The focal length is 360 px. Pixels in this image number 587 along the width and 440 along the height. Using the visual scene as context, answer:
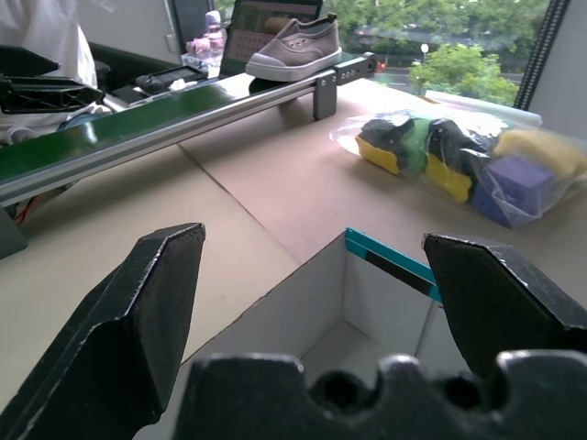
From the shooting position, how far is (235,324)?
18.0 cm

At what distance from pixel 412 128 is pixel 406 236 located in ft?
0.461

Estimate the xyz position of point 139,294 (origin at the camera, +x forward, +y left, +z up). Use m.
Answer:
(0.061, 0.026, -0.013)

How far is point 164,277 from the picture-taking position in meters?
0.070

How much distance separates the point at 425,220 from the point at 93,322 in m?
0.362

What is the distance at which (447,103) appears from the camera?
49.8 centimetres

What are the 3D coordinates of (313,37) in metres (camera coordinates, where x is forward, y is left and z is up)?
(0.517, -0.031, 0.260)

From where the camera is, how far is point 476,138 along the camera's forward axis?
38.0cm

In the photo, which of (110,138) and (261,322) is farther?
(110,138)

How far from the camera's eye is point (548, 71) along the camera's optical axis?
630mm

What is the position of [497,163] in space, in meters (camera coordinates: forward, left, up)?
(0.359, -0.204, 0.055)

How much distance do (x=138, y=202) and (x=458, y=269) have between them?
15.31 inches

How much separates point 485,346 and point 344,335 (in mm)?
205

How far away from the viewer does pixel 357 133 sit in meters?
0.467

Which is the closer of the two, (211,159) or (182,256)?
(182,256)

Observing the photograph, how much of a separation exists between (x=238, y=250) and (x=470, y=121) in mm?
295

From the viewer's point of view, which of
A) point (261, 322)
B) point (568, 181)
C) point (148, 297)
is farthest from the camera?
point (568, 181)

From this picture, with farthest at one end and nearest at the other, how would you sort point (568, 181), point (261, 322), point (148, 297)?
point (568, 181), point (261, 322), point (148, 297)

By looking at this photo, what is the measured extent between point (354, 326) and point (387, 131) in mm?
253

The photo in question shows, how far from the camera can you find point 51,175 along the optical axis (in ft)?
1.136

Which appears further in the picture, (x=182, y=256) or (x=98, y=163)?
(x=98, y=163)

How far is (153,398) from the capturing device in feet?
0.213

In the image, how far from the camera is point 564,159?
37.2 centimetres
